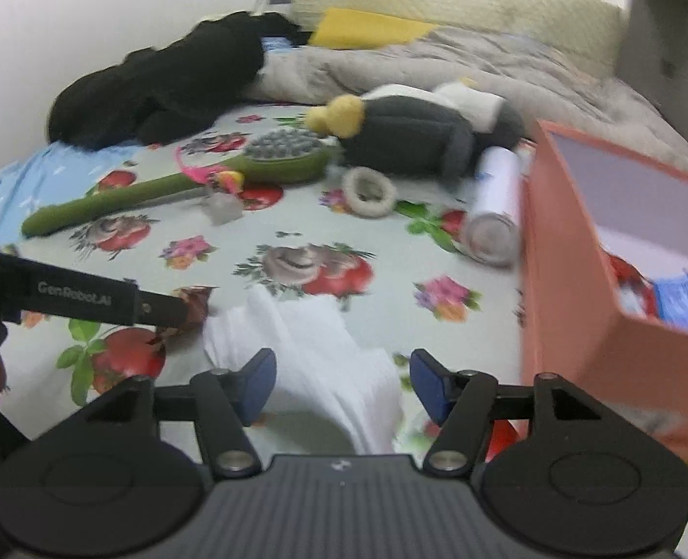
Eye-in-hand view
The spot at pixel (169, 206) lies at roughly 0.42 meters from the camera.
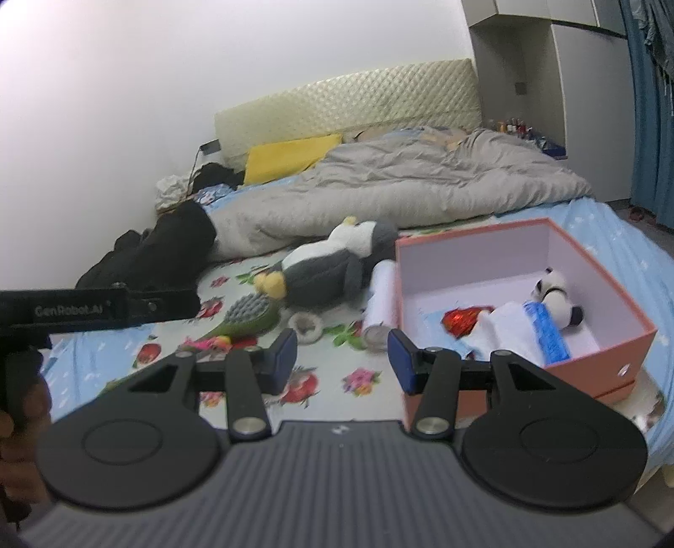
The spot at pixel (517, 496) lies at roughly 0.04 meters from the camera.
